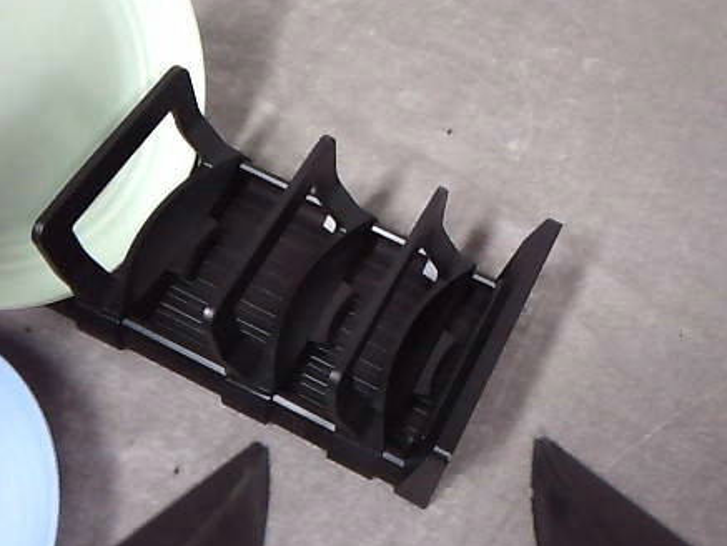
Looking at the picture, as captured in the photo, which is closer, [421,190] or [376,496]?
[376,496]

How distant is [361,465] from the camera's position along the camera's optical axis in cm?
33.2

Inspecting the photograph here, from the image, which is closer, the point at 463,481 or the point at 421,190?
the point at 463,481

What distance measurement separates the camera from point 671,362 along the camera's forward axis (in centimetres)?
37.2

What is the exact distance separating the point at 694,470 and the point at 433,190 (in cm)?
19.4

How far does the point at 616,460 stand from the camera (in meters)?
0.347

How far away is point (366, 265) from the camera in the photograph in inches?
14.99

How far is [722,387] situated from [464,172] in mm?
176

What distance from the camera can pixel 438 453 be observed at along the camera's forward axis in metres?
0.268

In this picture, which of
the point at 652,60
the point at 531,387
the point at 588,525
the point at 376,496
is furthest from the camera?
the point at 652,60

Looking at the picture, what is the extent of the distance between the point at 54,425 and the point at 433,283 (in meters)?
0.185

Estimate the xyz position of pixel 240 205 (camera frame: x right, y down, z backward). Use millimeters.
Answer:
(-63, -35, -391)

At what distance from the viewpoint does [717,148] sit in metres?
0.440

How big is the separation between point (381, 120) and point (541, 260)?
0.164 m

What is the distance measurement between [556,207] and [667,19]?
177mm

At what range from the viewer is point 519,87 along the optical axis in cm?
45.5

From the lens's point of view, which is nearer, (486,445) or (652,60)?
(486,445)

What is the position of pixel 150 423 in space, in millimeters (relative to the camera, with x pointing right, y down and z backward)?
(-96, 69, -345)

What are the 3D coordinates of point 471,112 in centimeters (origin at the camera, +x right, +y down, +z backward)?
(6.4, -9.5, -44.4)

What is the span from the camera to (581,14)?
48.8 cm

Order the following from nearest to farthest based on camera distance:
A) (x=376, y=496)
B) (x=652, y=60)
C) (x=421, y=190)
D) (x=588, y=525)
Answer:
(x=588, y=525) → (x=376, y=496) → (x=421, y=190) → (x=652, y=60)

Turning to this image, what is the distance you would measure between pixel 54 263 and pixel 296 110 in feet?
0.570

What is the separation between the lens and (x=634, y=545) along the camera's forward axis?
0.084m
